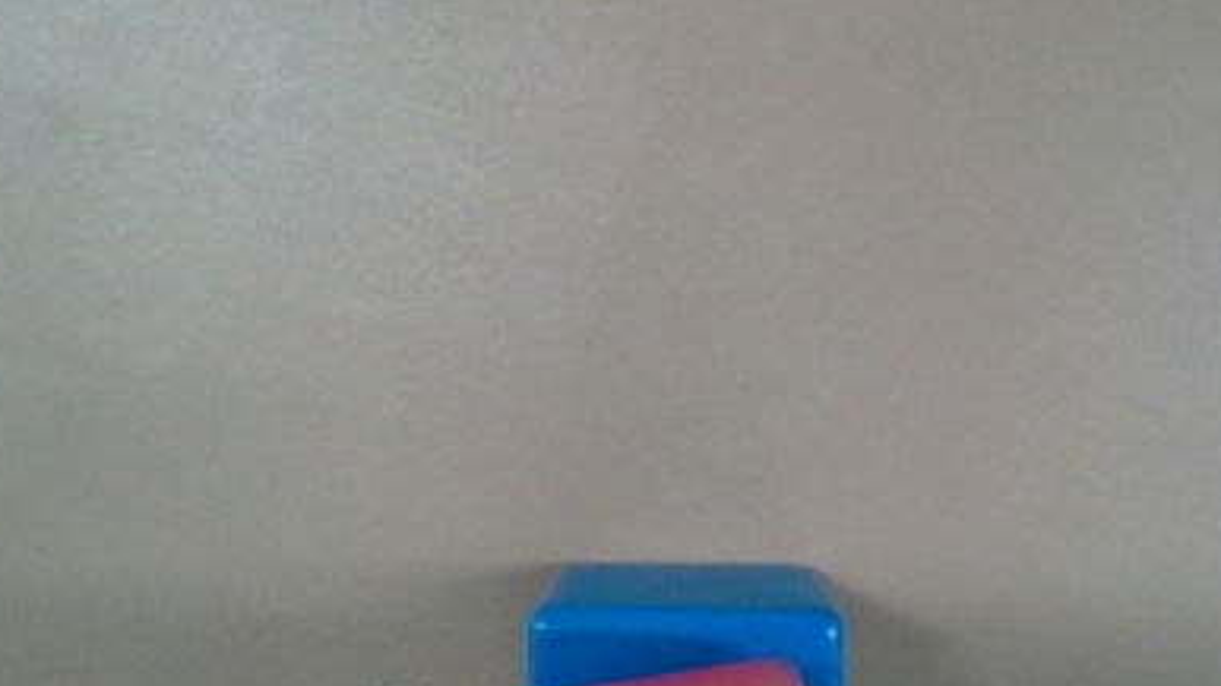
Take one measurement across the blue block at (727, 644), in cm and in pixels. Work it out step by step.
Physical size ~ 4.8 cm
Opposite edges: (546, 601), (841, 672)
Size in pixels = sqrt((841 - 546)**2 + (672 - 601)**2) = 303 px
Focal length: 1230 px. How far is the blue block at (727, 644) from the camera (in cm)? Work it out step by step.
Depth = focal length * physical size / size in pixels = 1230 * 4.8 / 303 = 19.5 cm
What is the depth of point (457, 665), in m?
0.24
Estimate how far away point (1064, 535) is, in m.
0.24
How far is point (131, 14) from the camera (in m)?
0.24
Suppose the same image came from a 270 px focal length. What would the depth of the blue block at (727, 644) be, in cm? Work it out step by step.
Depth = focal length * physical size / size in pixels = 270 * 4.8 / 303 = 4.3 cm
